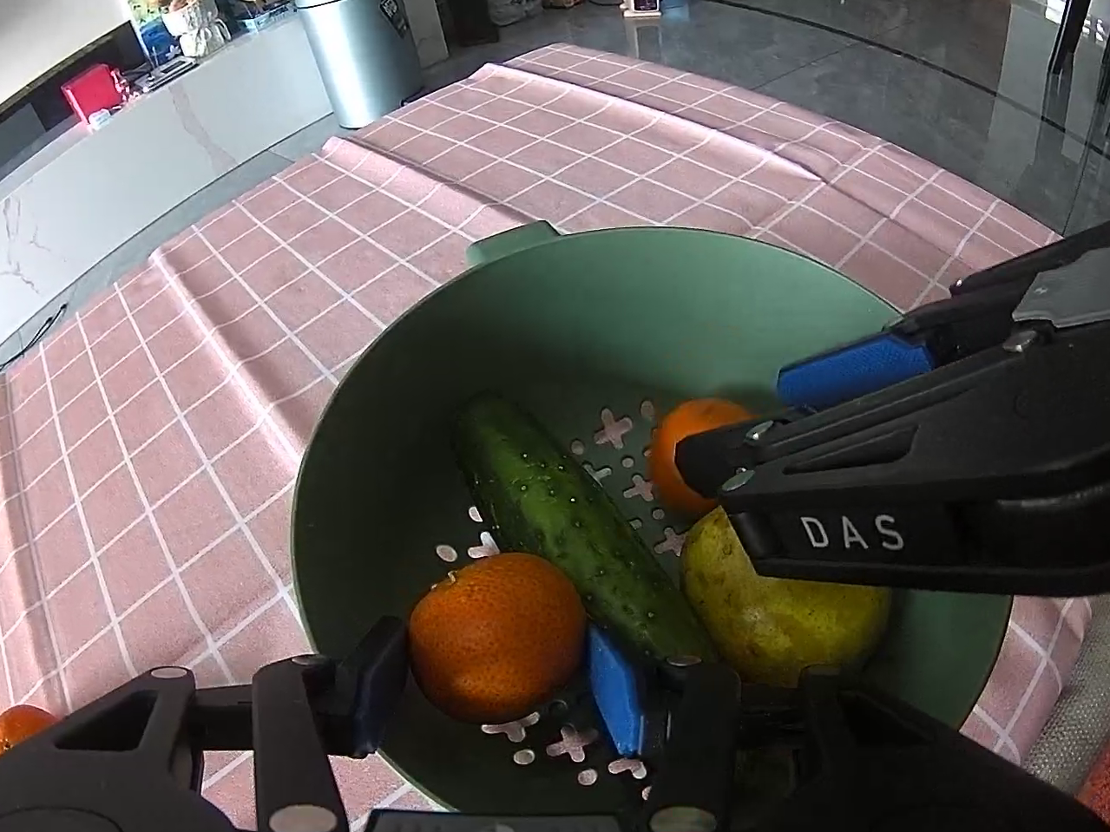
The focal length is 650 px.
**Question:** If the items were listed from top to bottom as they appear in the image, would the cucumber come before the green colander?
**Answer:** no

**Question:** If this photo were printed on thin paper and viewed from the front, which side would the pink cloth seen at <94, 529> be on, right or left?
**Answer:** left

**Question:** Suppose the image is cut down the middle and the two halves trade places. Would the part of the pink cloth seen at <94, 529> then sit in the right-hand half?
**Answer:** yes

